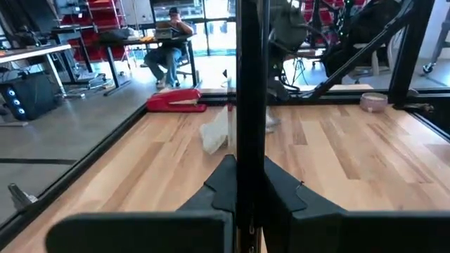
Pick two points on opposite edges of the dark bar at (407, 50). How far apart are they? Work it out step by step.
Real size: about 4.5 cm
Edges: (400, 48), (418, 53)
Size in the image = sqrt((418 - 400)^2 + (53 - 48)^2) = 19 px
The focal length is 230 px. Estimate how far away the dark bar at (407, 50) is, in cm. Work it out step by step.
Distance from the camera = focal length * real size / size in the image = 230 * 4.5 / 19 = 54.5 cm
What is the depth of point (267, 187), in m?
0.080
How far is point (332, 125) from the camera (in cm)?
55.7
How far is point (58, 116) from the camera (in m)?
2.895
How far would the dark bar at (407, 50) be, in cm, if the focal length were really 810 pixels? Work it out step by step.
Distance from the camera = focal length * real size / size in the image = 810 * 4.5 / 19 = 191.8 cm
